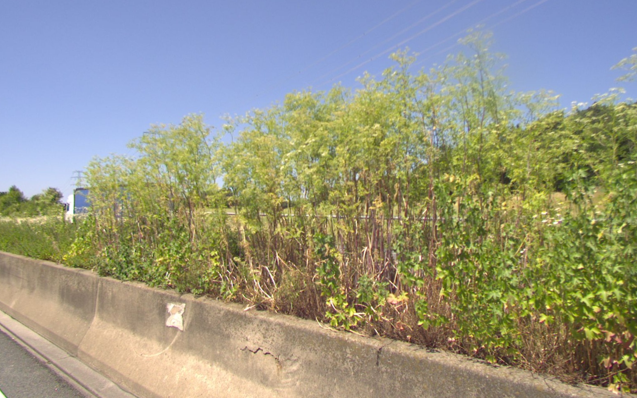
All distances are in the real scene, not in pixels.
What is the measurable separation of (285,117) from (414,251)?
1701 millimetres

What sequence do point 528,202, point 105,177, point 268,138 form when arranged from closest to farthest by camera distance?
1. point 528,202
2. point 268,138
3. point 105,177

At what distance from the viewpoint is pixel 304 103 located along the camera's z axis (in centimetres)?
385

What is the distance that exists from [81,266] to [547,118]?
5264mm

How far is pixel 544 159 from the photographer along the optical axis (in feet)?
7.51

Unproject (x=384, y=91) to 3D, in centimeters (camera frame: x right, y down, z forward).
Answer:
(46, -73, 289)

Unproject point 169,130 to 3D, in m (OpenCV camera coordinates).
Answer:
(-1.68, -0.75, 4.62)

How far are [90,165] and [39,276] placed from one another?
6.39 feet

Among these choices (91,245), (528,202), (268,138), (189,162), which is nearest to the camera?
(528,202)

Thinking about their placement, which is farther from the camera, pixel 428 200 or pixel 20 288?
pixel 20 288

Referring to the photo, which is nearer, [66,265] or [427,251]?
[427,251]

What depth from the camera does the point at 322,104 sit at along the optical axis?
389 centimetres

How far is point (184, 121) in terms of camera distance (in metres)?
4.72

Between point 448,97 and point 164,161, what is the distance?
2.98 meters

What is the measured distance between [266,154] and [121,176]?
6.76ft

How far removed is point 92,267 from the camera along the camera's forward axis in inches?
202

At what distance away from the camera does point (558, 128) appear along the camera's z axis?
225 centimetres

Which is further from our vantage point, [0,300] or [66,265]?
[0,300]

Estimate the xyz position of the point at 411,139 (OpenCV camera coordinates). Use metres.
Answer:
(0.61, -0.38, 2.74)

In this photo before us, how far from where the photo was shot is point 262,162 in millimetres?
3297

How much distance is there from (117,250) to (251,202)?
2361 millimetres

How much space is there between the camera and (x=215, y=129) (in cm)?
405

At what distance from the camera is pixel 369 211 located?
122 inches
